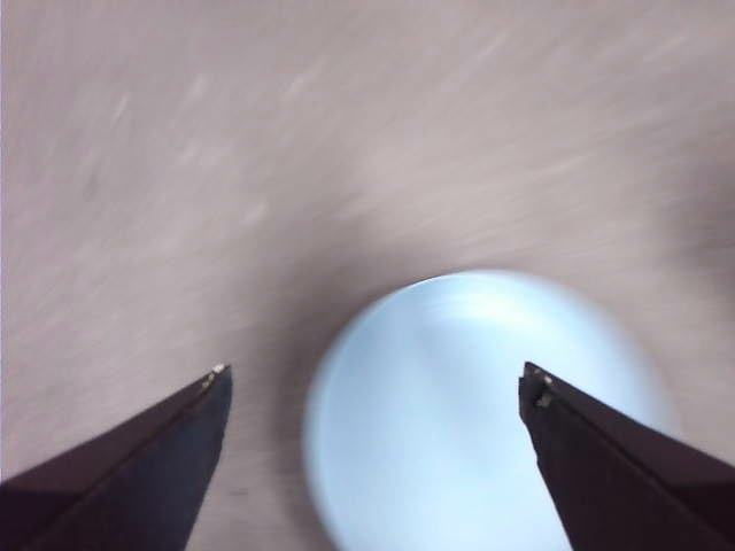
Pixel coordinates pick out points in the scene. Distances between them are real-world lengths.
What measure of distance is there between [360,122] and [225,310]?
20.8cm

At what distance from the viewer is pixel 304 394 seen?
34.2cm

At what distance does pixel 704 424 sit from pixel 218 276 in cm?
34.6

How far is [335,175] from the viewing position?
0.43 metres

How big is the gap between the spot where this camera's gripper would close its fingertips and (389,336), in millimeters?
219

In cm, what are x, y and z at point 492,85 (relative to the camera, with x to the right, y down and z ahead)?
(10.8, -17.8, 48.8)

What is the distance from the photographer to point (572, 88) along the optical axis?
486 millimetres

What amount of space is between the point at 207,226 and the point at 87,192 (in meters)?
0.10

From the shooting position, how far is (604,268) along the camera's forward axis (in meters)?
0.39

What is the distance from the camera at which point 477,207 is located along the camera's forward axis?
42.0 centimetres

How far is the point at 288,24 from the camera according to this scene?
20.67 inches

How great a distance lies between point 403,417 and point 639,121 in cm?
34.4

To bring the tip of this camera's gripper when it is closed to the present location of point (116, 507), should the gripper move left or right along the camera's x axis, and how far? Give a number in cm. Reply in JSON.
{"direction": "left", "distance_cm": 4.1}

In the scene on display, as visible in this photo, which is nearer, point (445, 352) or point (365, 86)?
point (445, 352)

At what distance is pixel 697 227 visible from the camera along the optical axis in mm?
412

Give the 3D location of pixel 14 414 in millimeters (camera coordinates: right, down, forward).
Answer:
(-231, 89, 334)

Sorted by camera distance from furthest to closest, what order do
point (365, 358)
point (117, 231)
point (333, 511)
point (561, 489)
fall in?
point (117, 231) → point (365, 358) → point (333, 511) → point (561, 489)

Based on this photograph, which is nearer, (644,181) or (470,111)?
(644,181)

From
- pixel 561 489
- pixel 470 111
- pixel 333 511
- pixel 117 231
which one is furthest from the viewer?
pixel 470 111

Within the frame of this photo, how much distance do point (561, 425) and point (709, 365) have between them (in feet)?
1.02

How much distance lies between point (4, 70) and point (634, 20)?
0.62 metres

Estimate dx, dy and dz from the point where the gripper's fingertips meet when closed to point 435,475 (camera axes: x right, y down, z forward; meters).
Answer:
(0.036, 0.093, 0.182)

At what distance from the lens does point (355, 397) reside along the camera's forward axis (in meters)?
0.34

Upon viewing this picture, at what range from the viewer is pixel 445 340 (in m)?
0.35

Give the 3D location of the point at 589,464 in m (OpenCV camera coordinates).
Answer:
(0.041, 0.036, 0.100)

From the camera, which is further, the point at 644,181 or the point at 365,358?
the point at 644,181

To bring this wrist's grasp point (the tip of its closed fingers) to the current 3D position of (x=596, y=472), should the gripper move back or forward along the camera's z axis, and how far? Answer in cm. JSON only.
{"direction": "back", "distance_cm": 3.5}
